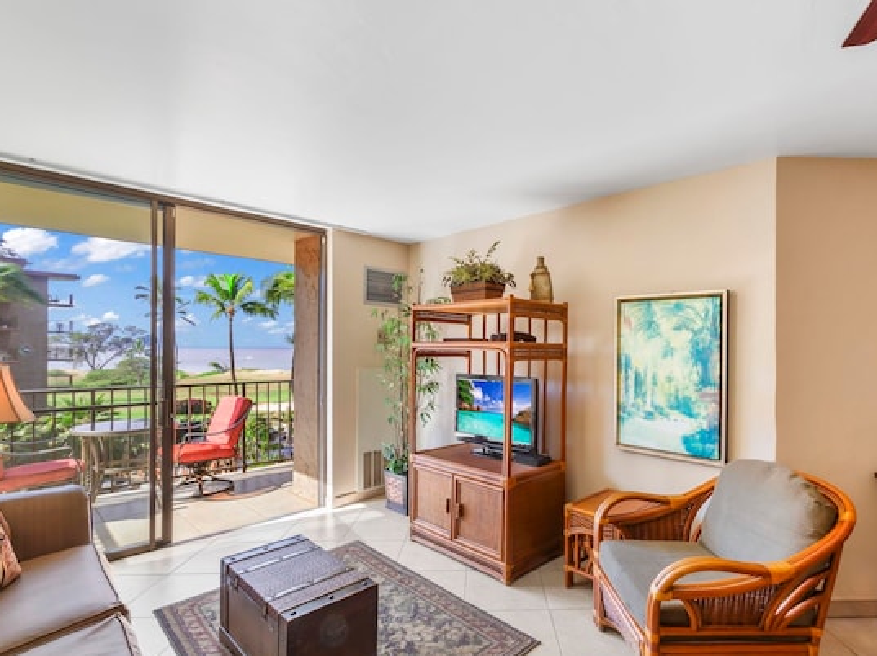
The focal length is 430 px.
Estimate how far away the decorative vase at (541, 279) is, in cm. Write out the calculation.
Edges: (540, 256), (544, 301)
Physical size ≈ 31.9 cm
Size in the image = √((544 - 540)² + (301 - 256)²) = 45 px
Distance from the camera = focal length · physical size / size in the image = 430 · 31.9 / 45 = 304.8 cm
